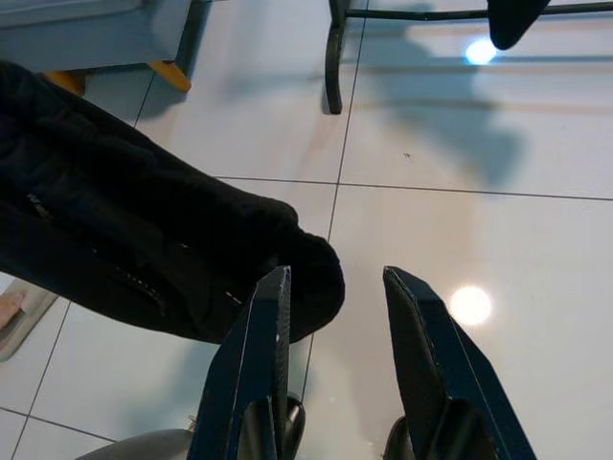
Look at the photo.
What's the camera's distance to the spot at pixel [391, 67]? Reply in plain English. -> The image puts the spot at pixel [391, 67] at a depth of 916 millimetres.
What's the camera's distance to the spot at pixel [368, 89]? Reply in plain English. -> The image puts the spot at pixel [368, 89] at a depth of 911 millimetres.
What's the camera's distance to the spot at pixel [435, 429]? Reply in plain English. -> The image puts the spot at pixel [435, 429] at a depth of 72 millimetres.
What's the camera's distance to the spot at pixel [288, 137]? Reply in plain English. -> The image puts the spot at pixel [288, 137] at a depth of 916 millimetres.
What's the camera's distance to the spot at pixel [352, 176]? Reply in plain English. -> The image puts the spot at pixel [352, 176] at a depth of 847 millimetres.
